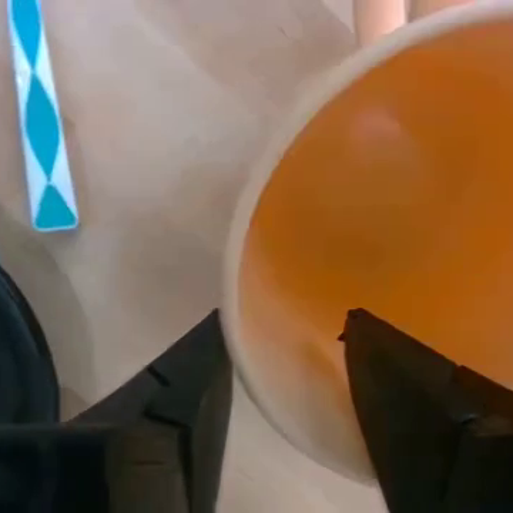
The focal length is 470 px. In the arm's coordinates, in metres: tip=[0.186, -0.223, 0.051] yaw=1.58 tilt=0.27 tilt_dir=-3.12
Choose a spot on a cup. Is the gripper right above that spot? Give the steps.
Cup: at (478, 200)
Where the gripper would land: (286, 295)
Offset right in the picture ~ 0.060 m
Offset up in the picture ~ 0.032 m
Picture right, in the arm's axes = (cos(yaw), sin(yaw)) = (cos(1.58), sin(1.58)) = (-0.009, 1.000)
Picture up, in the arm's axes = (-sin(yaw), cos(yaw)) = (-1.000, -0.009)
Move = offset right * picture right + offset up * picture up = 0.060 * (-0.009, 1.000) + 0.032 * (-1.000, -0.009) = (-0.033, 0.060) m
Goal = tip + move = (0.186, -0.223) + (-0.033, 0.060) = (0.153, -0.163) m
Distance to move = sqrt((-0.033)**2 + 0.060**2) = 0.068 m
Lined up (within 0.02 m)? 0.068 >= 0.02, so no
